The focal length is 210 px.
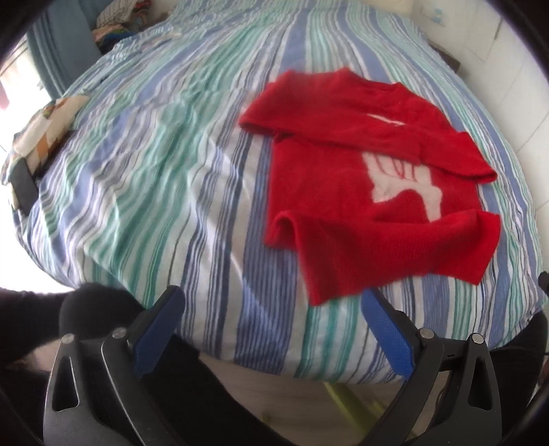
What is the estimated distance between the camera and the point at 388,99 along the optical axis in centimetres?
32.7

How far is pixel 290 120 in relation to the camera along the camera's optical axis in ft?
0.924

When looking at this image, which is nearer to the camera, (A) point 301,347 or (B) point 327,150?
(A) point 301,347

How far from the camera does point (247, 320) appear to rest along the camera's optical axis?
189mm

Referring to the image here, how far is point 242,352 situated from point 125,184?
10.63 inches

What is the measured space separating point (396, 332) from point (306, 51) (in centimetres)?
61.9

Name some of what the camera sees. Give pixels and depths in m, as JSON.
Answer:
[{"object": "small red sweater", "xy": [360, 191], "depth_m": 0.244}]

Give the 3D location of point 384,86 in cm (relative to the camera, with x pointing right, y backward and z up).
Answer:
(25.1, -34.7, 31.4)

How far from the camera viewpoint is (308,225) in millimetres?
201

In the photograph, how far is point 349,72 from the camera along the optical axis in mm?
349

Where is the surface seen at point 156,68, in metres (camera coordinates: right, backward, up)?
(-0.327, -0.409, 0.452)

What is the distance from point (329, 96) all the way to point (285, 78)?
9.8 cm

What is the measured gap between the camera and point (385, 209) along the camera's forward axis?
233 mm

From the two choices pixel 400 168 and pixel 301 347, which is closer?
pixel 301 347

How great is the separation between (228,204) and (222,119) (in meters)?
0.155

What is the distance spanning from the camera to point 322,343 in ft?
0.610

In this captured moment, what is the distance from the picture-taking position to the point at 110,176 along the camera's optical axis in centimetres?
25.9

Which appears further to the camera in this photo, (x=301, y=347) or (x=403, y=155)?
(x=403, y=155)
